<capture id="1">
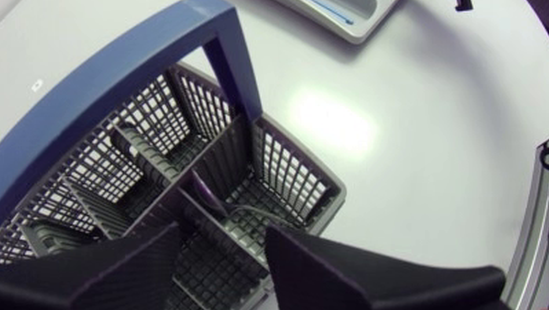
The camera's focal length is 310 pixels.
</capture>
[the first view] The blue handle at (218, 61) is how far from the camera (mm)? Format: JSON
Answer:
{"estimate_mm": 117}
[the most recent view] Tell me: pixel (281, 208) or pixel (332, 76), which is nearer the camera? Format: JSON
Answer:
{"estimate": "pixel (281, 208)"}
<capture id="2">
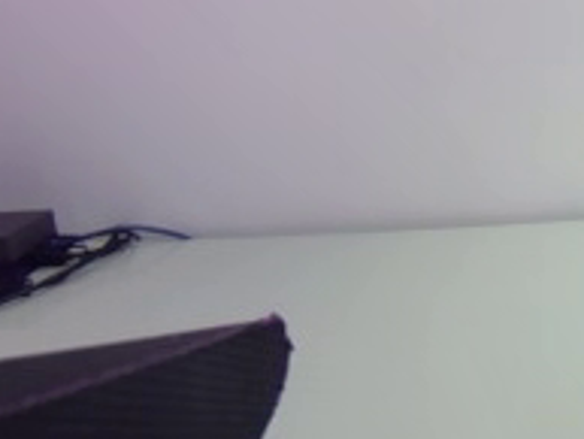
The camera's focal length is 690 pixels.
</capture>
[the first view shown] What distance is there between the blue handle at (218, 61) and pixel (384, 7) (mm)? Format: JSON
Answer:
{"estimate_mm": 300}
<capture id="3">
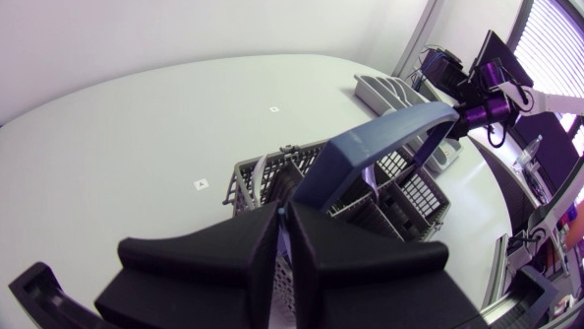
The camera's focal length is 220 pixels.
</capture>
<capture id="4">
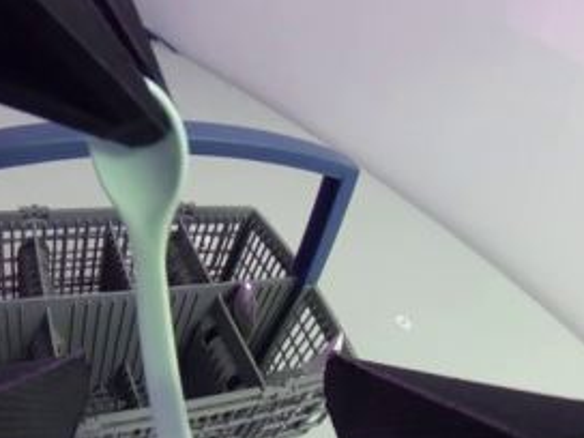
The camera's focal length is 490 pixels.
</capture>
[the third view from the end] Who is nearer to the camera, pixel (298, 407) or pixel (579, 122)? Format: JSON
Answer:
{"estimate": "pixel (298, 407)"}
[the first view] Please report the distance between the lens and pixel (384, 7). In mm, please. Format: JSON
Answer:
{"estimate_mm": 331}
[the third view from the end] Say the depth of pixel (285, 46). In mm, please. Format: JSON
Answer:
{"estimate_mm": 782}
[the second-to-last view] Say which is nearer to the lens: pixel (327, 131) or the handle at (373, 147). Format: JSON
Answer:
{"estimate": "handle at (373, 147)"}
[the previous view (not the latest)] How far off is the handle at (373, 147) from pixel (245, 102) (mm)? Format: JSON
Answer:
{"estimate_mm": 400}
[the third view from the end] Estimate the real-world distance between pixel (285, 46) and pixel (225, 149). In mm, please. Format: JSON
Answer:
{"estimate_mm": 145}
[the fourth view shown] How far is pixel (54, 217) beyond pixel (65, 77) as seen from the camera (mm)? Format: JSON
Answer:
{"estimate_mm": 204}
